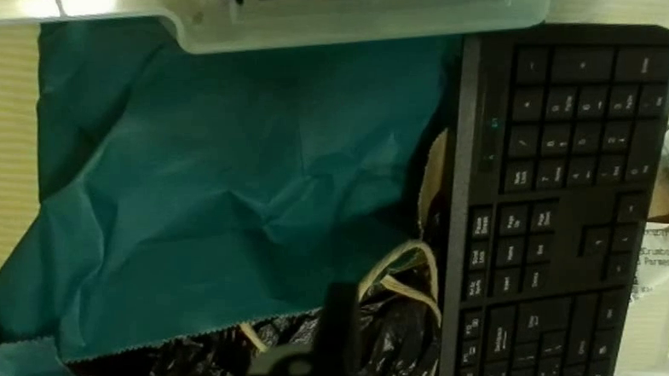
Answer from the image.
Input: Give me the range from the camera to pixel (540, 146).
Output: approximately 31.5 cm
Input: How far do you reckon pixel (540, 146) is from pixel (544, 199)?
Output: approximately 3.2 cm
Input: Quick one: depth of pixel (544, 199)?
Output: approximately 33.0 cm
Input: Measure how far pixel (259, 247) and pixel (100, 41) are from each other.
Output: approximately 14.3 cm
Input: the depth at pixel (100, 41)?
Output: approximately 35.9 cm
Input: Need depth of pixel (140, 260) from the camera.
Output: approximately 30.9 cm
Input: How much distance separates the camera from pixel (259, 247)?
Output: approximately 32.4 cm
Input: Camera distance of pixel (173, 189)?
Output: approximately 31.2 cm
